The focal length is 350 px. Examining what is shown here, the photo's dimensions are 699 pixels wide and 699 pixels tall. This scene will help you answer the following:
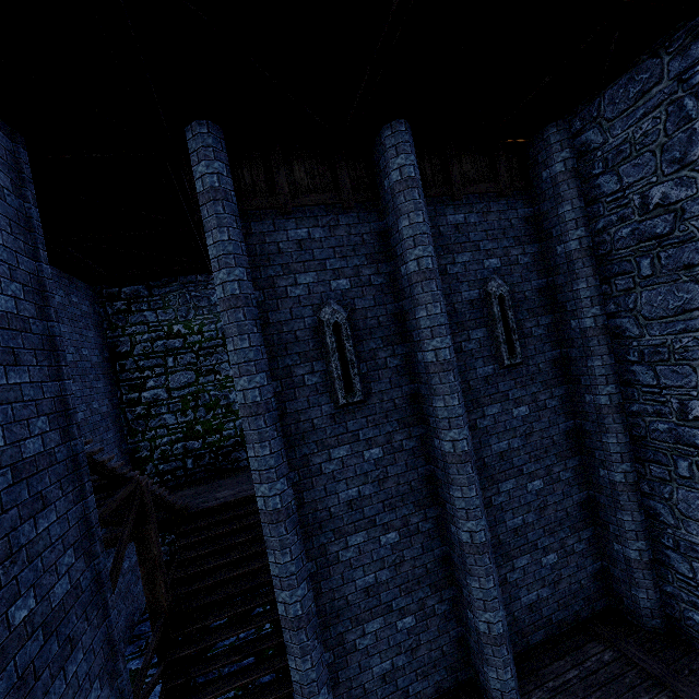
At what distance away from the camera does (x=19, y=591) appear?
305 cm

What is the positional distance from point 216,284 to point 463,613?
22.7ft

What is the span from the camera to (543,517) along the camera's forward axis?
6969 millimetres

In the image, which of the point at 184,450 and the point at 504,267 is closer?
the point at 504,267

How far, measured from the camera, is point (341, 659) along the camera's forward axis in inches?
227

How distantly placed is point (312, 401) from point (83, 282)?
9.50 metres

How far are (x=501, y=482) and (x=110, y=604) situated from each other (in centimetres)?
644

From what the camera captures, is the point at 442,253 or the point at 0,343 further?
the point at 442,253

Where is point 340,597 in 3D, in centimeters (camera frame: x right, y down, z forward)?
(-15, 413, 580)

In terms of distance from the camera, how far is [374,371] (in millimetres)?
6168

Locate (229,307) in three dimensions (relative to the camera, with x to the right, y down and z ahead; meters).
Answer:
(-1.64, -0.58, 4.80)

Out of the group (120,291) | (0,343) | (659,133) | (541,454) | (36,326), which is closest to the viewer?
(0,343)

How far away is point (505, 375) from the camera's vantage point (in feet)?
22.6

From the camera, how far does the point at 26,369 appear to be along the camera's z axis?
374 cm

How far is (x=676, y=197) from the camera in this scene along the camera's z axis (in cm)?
527

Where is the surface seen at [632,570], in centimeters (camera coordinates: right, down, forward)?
(544, 425, 671)

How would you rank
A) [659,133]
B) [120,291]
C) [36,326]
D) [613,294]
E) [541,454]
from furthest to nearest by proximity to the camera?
[120,291] → [541,454] → [613,294] → [659,133] → [36,326]

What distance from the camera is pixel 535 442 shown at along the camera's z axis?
7.01m

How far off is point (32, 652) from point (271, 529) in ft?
8.04

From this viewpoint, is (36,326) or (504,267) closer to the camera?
(36,326)

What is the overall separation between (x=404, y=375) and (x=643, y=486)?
498 cm

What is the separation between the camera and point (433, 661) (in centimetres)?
619

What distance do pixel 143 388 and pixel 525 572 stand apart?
11.7m
